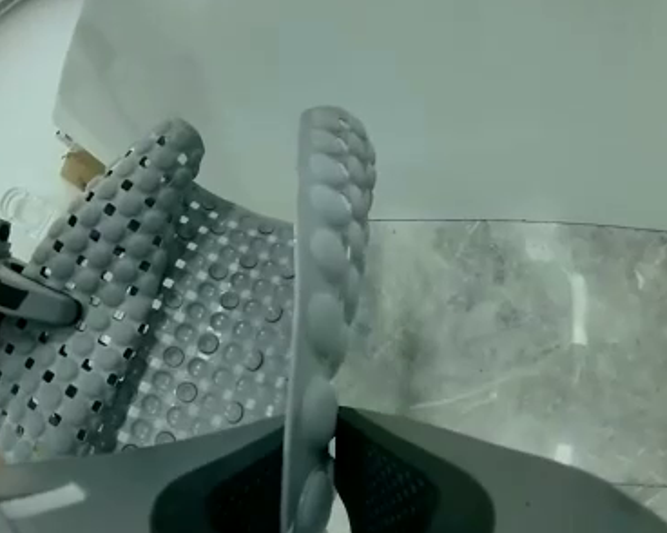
Depth check: is the spot at pixel (136,93) in front of the spot at pixel (584,261) from the camera's point of view? Answer yes or no.
Answer: no
Depth check: is the spot at pixel (528,96) in front of the spot at pixel (182,73) from the camera's point of view? Answer yes or no.
Answer: yes
depth from camera for the spot at pixel (580,256)
I need it in centimeters. Tell me briefly.
Answer: Estimated at 28.9 centimeters.
Estimate how far from the lens the spot at pixel (466,180) is. I need it in centimeters. Answer in a sentence.
Answer: It's roughly 33.7 centimeters from the lens.
How far is the spot at pixel (510,200) away from the spot at pixel (528,96)? I need it in centimeters. Tell me briefly.
Answer: 15.6 centimeters
dist the spot at pixel (466,180) to the spot at pixel (580,256)? I need it in centimeters. Tell me briefly.
Answer: 18.6 centimeters or so.
The spot at pixel (182,73) is how far from the spot at pixel (136,93)? I need it in centimeters. Tell me briefly.
Answer: About 13.4 centimeters.
Camera-to-spot at pixel (510,200) range? I need it in centimeters. Tell me briefly.
Answer: About 33.6 centimeters.
